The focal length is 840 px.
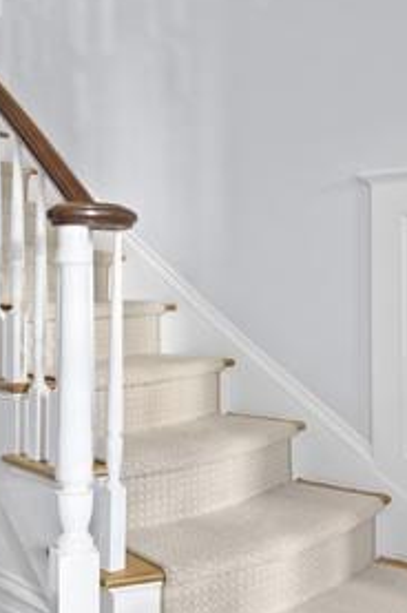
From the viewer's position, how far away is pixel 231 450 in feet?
8.30

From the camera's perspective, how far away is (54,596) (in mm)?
1874

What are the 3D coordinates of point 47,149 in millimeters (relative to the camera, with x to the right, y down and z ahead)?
(-410, -413, 2168)

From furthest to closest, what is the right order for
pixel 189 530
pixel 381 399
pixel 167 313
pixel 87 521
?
pixel 167 313 > pixel 381 399 > pixel 189 530 > pixel 87 521

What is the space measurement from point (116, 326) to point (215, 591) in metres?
0.71

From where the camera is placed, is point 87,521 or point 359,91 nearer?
point 87,521

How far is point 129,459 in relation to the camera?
2.33m

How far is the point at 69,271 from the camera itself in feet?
6.05

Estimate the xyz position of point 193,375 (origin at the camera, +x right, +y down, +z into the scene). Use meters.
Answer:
(-0.04, 0.24, 2.91)

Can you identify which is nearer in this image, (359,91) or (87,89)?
(359,91)

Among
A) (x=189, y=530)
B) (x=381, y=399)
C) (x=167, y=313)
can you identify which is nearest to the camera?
(x=189, y=530)

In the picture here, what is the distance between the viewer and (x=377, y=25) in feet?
8.98

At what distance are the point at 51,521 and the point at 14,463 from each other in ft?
0.65

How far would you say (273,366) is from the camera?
300 centimetres

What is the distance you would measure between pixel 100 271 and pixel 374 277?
1.17 m

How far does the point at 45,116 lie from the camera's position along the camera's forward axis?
3881 mm

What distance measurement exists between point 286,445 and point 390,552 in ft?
1.52

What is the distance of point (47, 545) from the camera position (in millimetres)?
2203

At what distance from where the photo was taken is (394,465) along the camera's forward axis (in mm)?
2708

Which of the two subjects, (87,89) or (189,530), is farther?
(87,89)

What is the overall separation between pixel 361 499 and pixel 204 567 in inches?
30.6

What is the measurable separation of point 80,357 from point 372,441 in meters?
1.26

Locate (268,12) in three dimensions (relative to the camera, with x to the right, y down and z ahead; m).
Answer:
(0.24, -1.07, 3.01)
